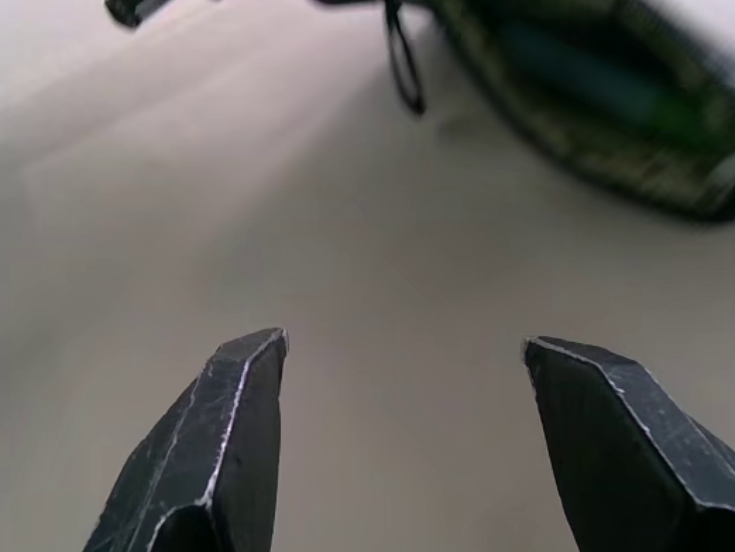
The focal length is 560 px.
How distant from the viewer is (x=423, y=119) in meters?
0.222

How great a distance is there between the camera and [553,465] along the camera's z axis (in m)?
0.090

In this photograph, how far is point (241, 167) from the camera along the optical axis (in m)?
0.231

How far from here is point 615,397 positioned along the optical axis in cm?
7.1

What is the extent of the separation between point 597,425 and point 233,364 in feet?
0.166

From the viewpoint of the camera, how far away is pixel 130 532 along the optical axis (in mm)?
56

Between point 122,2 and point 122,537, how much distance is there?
20.2 centimetres

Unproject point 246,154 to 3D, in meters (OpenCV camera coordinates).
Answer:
(-0.051, -0.051, 0.235)

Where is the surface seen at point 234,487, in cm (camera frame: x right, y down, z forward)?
(-1.5, 2.4, 6.3)

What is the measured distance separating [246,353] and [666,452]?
0.182 feet

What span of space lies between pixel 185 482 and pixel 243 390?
1.5 centimetres

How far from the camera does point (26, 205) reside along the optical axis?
0.835 feet

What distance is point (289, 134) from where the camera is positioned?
0.769 ft

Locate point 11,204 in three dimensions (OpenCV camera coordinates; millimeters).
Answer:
(-167, -34, 259)

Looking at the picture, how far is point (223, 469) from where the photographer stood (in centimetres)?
6.2

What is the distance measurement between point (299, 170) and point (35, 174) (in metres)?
0.139

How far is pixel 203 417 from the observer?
2.66 inches
